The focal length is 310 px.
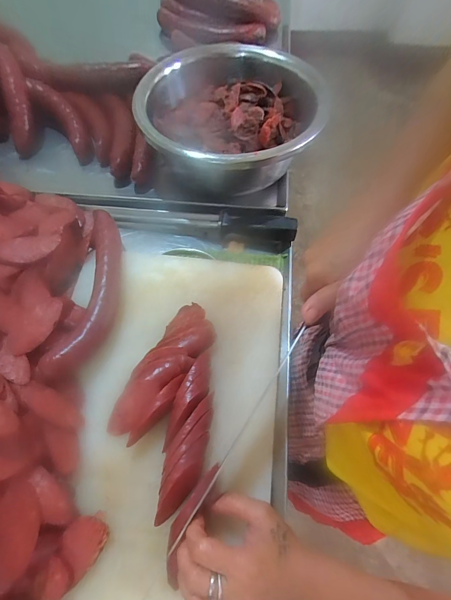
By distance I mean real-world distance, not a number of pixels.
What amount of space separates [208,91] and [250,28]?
39.6cm

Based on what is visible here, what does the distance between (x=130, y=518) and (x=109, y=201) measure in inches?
18.88

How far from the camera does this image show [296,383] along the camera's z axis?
1.280ft

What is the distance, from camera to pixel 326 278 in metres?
0.321

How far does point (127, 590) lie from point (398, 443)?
0.288 meters

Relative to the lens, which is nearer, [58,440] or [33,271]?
[58,440]

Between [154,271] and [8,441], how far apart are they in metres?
0.276

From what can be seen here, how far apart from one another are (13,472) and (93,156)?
54.2cm

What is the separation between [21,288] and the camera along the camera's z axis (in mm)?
394

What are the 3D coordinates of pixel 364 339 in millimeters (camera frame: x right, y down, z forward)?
(117, 38, 267)

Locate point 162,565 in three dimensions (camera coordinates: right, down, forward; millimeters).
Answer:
(-63, 265, 263)

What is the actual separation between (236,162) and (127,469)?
1.366 ft

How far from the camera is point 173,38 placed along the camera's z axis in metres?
0.840

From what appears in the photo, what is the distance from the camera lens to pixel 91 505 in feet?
0.956

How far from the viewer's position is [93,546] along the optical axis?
0.264 m

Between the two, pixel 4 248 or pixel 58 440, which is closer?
pixel 58 440

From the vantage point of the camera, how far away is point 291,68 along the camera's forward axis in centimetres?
61.4

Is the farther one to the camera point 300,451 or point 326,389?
point 300,451

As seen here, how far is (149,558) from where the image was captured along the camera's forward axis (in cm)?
26.7

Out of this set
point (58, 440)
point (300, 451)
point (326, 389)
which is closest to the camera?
point (326, 389)

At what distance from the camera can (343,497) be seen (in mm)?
347

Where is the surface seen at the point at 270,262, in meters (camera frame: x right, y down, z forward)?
(0.067, -0.050, 0.497)

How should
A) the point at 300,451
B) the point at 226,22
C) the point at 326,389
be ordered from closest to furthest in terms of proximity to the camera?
the point at 326,389 < the point at 300,451 < the point at 226,22
